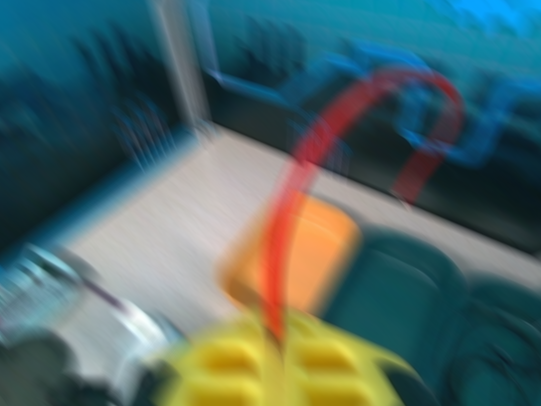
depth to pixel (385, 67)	21 in
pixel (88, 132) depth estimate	27 in
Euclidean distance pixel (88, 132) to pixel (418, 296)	28 in
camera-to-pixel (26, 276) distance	23 in
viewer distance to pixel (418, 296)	22 in
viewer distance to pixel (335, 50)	23 in
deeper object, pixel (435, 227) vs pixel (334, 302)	pixel (435, 227)
